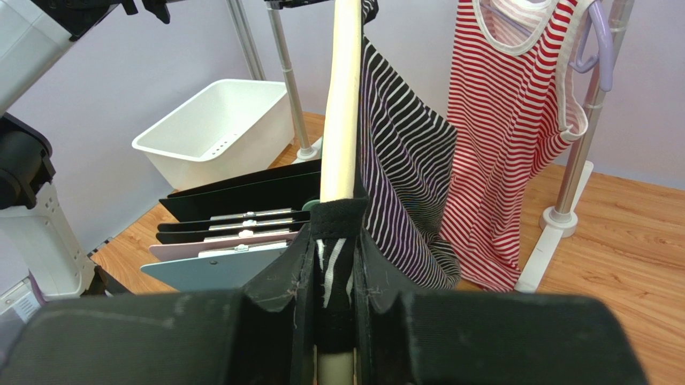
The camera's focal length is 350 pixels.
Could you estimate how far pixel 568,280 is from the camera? I'd say 568 millimeters.
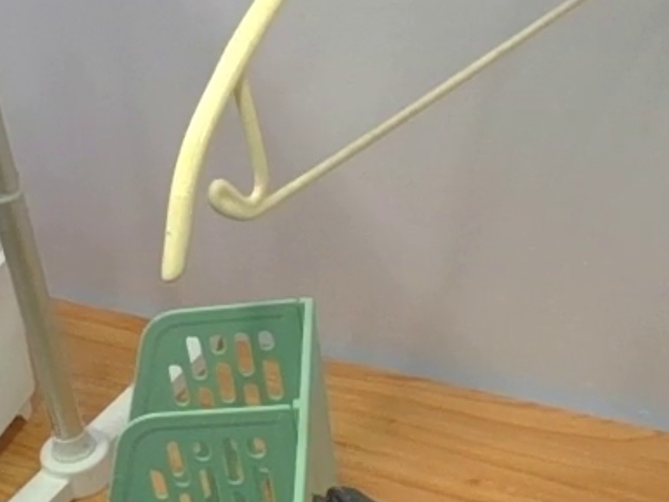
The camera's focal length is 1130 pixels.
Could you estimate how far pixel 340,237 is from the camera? I'd say 920 millimeters.
